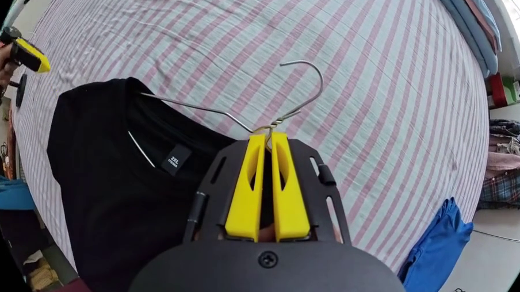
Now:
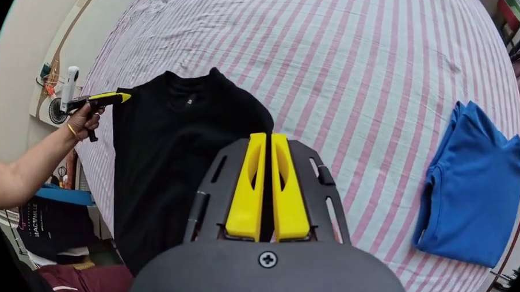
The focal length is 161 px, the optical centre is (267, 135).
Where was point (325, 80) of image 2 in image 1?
[377, 177]
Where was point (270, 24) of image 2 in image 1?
[331, 59]
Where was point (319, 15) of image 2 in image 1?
[387, 75]
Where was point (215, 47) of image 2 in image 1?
[231, 58]
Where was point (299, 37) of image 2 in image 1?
[366, 104]
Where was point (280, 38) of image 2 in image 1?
[344, 95]
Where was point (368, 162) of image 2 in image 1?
[379, 251]
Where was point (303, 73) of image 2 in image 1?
[360, 163]
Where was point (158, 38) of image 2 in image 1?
out of view
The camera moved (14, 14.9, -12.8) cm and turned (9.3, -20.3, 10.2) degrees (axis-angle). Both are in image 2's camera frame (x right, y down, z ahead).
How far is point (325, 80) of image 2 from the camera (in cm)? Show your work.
In image 1: (377, 177)
Lens distortion: too large to triangulate
Depth ~ 25.3 cm
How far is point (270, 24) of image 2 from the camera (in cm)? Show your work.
In image 1: (331, 59)
Lens distortion: too large to triangulate
Depth ~ 31.4 cm
